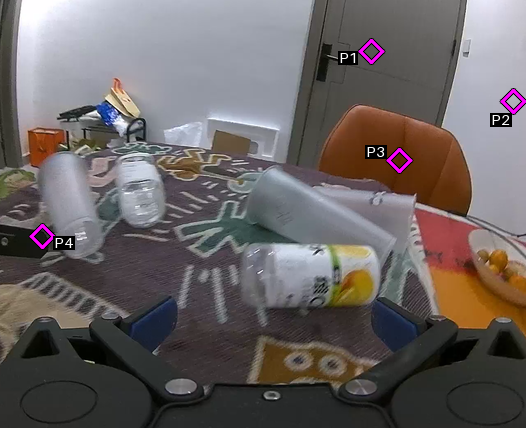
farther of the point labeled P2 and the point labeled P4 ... The point labeled P2
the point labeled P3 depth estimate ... 0.834 m
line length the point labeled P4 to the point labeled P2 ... 1.349 m
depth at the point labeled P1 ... 1.475 m
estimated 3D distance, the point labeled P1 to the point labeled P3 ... 1.011 m
